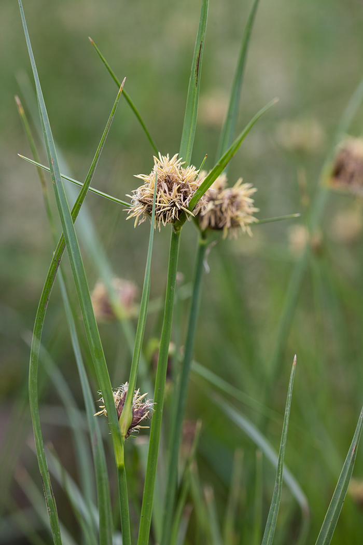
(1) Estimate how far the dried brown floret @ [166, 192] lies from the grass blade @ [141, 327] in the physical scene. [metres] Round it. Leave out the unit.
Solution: 0.05
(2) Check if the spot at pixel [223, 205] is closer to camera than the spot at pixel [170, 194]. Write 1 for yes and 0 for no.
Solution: 0
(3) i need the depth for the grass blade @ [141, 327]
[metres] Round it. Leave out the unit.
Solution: 0.18
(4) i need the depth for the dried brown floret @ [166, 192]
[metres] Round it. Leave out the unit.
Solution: 0.19
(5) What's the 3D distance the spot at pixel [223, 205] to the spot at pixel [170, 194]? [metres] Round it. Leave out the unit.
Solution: 0.06
